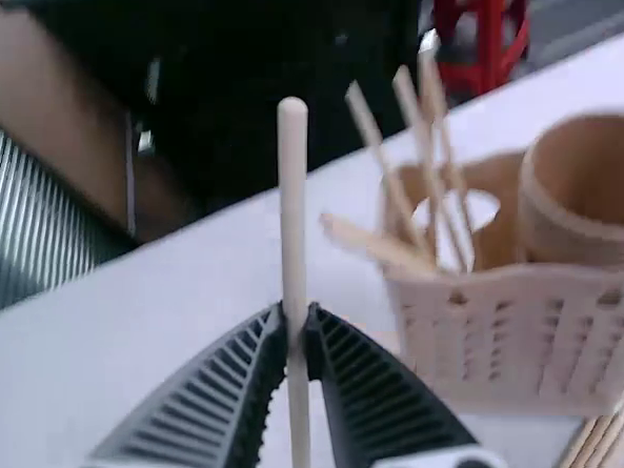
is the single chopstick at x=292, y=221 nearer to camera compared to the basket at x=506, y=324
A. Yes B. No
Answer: A
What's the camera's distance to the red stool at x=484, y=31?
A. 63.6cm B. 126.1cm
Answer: B
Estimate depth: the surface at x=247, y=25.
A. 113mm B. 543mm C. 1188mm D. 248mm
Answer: B
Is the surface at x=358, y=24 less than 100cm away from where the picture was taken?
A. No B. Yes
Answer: B
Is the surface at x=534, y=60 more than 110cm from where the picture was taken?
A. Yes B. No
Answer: A
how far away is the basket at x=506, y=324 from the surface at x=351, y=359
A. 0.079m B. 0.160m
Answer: B
